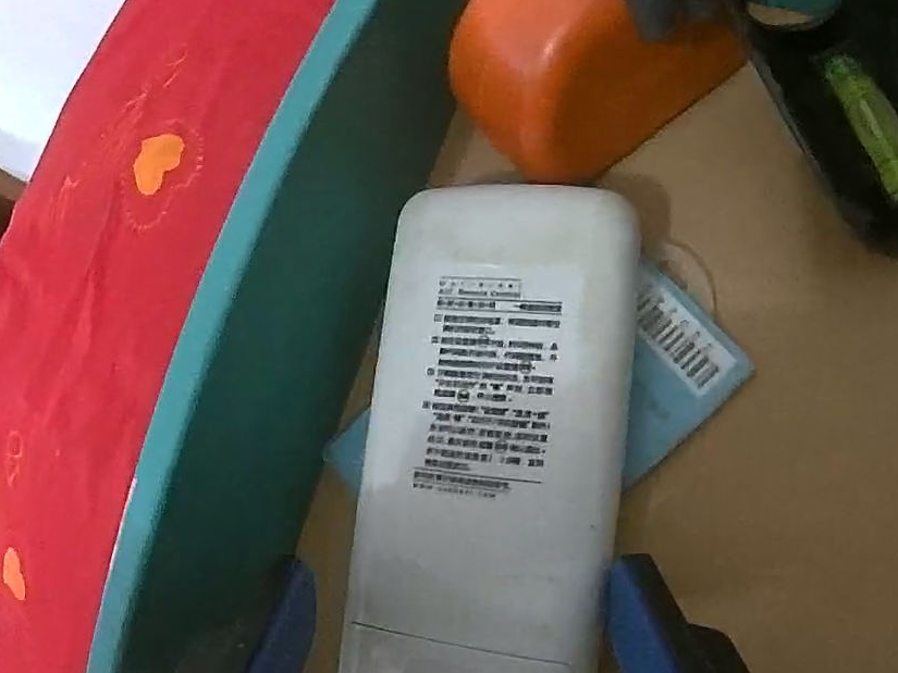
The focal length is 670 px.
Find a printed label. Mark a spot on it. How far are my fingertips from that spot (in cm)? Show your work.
Where the fingertips would meet: at (460, 580), depth ≈ 12.9 cm
Printed label: at (497, 340), depth ≈ 13.3 cm
Ahead = object depth − fingertip depth = 13.3 − 12.9 = 0.4 cm
Right of the fingertips ≈ 0.8 cm
Down from the fingertips ≈ -4.8 cm
Total distance = √(ahead² + right² + down²) = √(0.4² + 0.8² + (-4.8)²) = 4.9 cm
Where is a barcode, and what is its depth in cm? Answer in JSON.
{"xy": [673, 331], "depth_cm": 13.9}
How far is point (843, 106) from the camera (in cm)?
12.4
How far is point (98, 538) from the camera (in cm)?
19.2
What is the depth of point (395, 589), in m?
0.131
